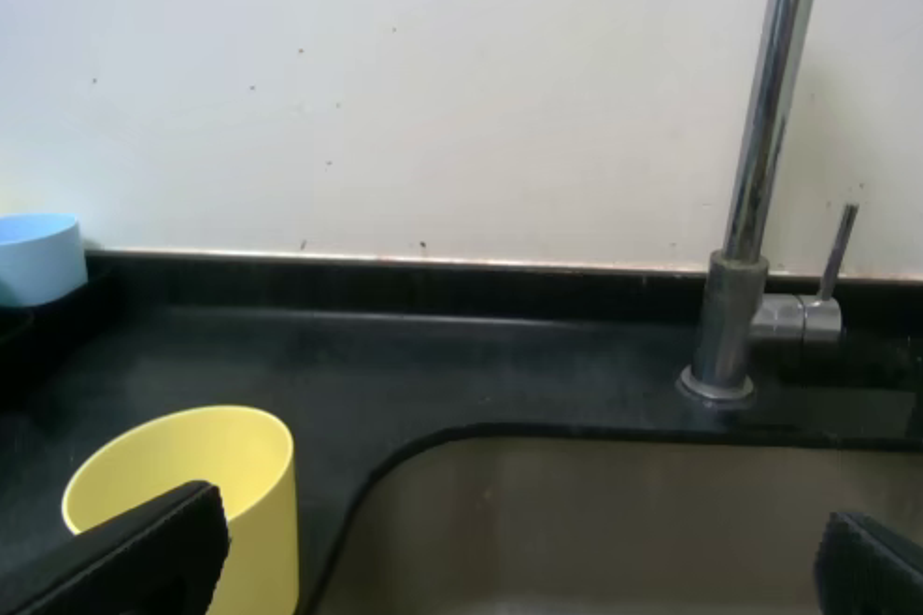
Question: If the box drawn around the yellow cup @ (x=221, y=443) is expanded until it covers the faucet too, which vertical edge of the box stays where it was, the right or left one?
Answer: left

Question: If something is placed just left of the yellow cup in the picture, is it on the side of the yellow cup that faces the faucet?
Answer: no

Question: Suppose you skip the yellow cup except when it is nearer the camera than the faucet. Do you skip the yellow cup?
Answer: no

